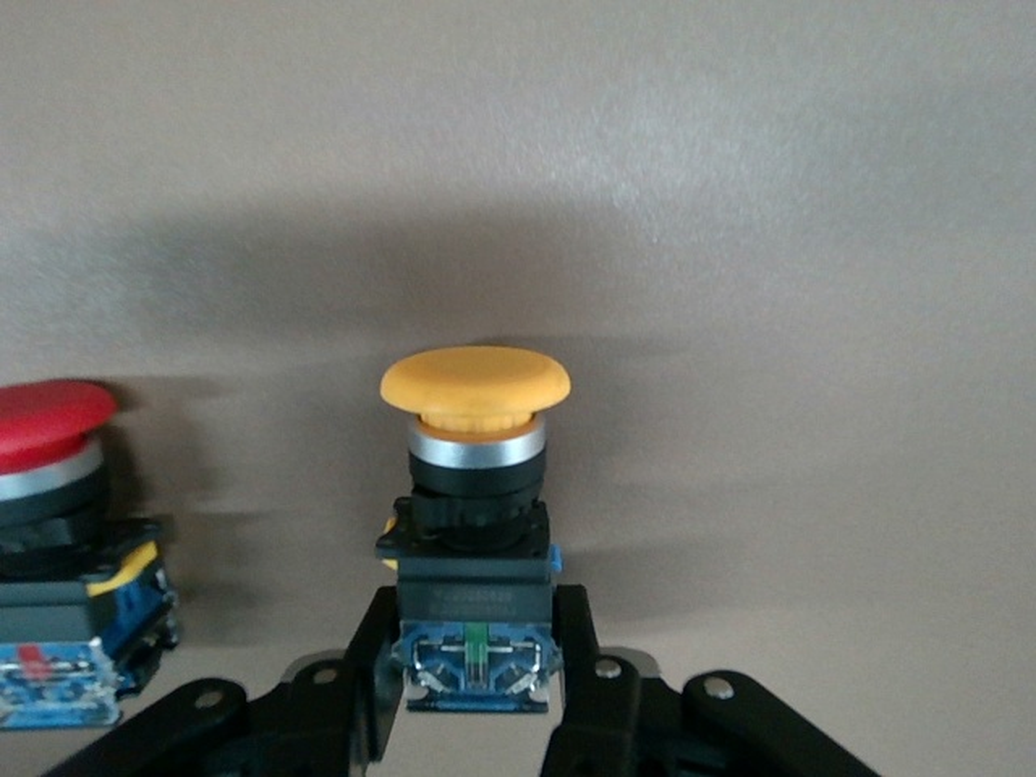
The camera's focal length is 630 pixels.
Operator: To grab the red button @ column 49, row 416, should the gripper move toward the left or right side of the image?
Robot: left
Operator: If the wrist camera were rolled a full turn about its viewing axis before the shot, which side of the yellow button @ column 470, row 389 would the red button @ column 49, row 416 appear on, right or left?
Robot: left
